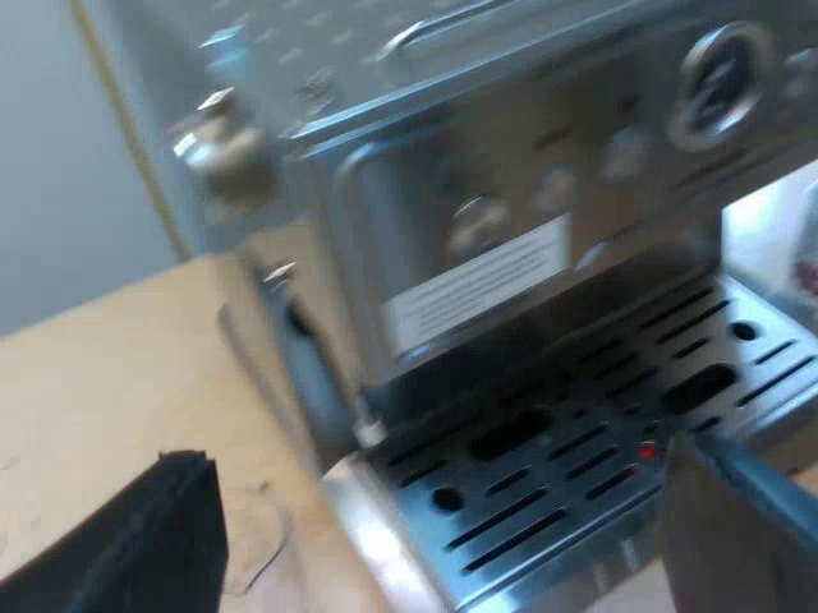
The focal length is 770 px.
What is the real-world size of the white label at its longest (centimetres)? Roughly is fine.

7 cm

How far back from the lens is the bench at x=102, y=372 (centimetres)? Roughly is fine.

60 cm

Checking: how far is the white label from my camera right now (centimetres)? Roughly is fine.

26 cm

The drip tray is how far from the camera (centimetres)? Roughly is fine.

43 cm

